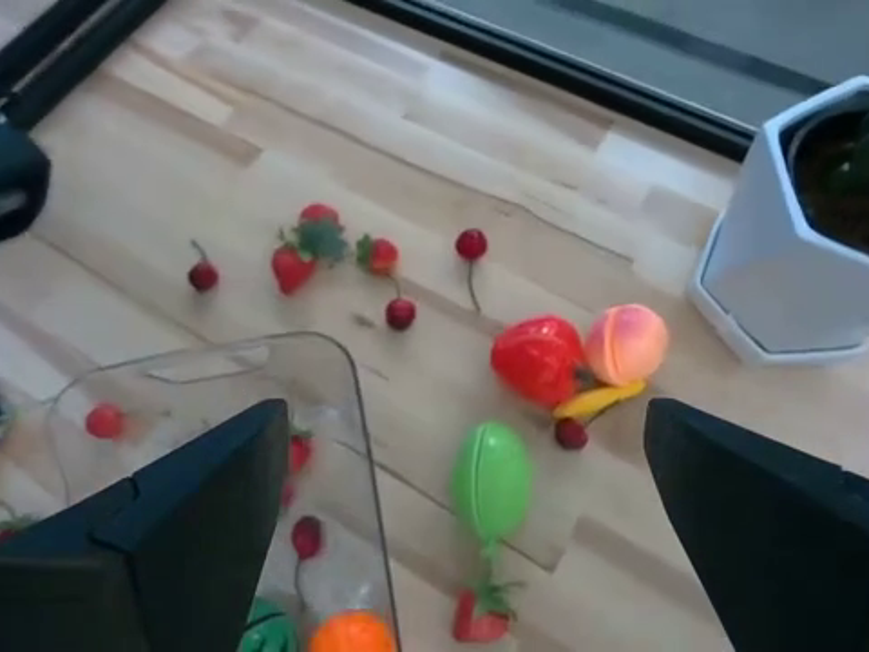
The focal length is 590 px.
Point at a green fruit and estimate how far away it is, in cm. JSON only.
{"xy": [493, 464], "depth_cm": 35.6}
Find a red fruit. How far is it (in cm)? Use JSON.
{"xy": [308, 527], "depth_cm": 37.2}
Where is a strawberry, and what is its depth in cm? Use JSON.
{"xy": [377, 252], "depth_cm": 44.7}
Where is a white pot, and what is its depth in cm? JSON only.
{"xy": [795, 296], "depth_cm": 34.1}
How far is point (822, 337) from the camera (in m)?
0.36
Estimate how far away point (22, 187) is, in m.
0.25
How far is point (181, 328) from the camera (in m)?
0.45
